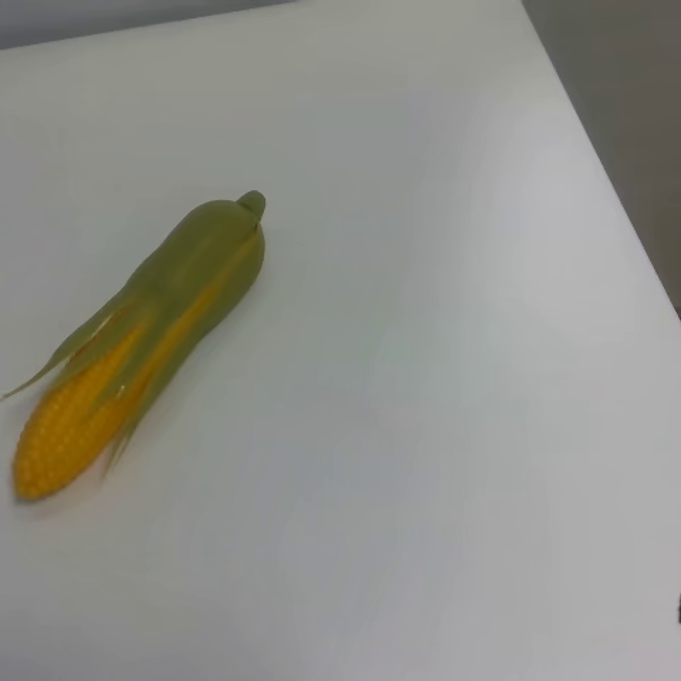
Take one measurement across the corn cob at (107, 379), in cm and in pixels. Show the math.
Actual size ~ 16.9 cm
Edge pixels: (13, 473), (260, 230)
Size in the image = sqrt((260 - 13)**2 + (473 - 230)**2) = 346 px
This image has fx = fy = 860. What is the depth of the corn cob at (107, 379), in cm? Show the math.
Depth = focal length * actual size / size in the image = 860 * 16.9 / 346 = 42.0 cm
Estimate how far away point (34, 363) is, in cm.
45.5
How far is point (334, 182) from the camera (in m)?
0.520
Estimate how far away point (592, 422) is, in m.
0.407
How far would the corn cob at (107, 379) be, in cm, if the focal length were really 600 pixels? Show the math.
Depth = focal length * actual size / size in the image = 600 * 16.9 / 346 = 29.3 cm
